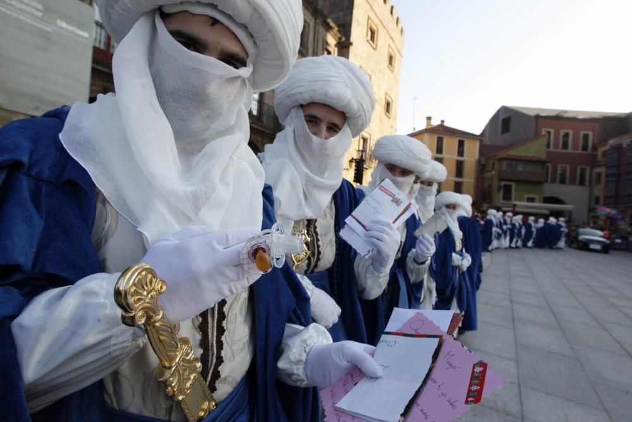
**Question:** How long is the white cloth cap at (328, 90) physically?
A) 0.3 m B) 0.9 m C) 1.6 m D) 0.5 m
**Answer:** A)

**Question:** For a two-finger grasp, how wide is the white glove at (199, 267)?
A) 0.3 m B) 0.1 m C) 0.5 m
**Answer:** B)

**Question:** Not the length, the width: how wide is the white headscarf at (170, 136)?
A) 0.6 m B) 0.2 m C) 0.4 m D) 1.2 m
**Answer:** C)

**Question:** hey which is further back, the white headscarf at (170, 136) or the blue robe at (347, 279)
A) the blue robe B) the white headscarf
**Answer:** A)

